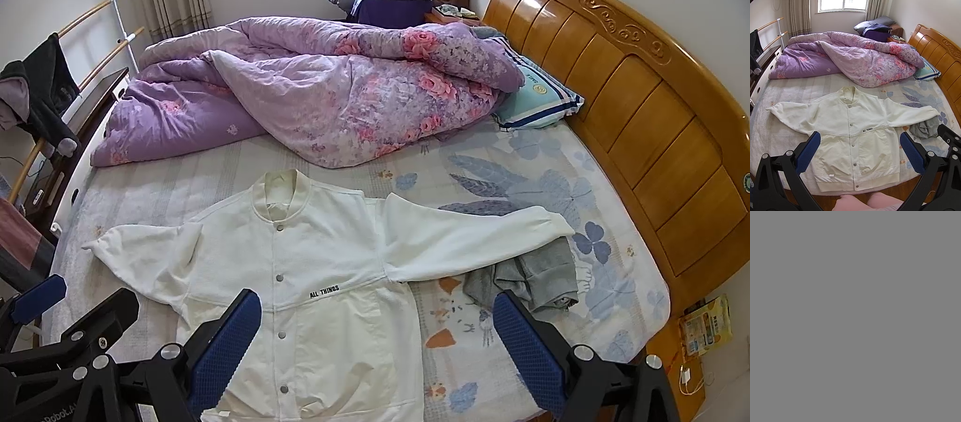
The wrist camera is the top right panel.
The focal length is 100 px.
what is distance between the bed at pixel [778, 142] and the spot at [916, 34]
Answer in centimetres. Reply in plain English.
=> About 220.7 centimetres.
Compute the depth difference, the spot at [887, 23] minus the bed at pixel [778, 142]. Answer in centimetres. Reply in plain English.
=> It's 125.5 centimetres farther away.
Is the spot at [851, 28] less than 500 centimetres away from where the picture was taken? (Y/N)
=> Y
Guess how far the spot at [790, 148] is from the lens. Answer in centimetres. Reply in plain English.
=> 45.1 centimetres or so.
How much further from the camera does the spot at [916, 34] appear to be than the spot at [894, 129]? Answer in centimetres. Reply in plain English.
=> The spot at [916, 34] is farther by 51.4 centimetres.
What distance is the spot at [858, 113] from the camera at? Answer in centimetres. Reply in plain English.
=> 67.0 centimetres from the camera.
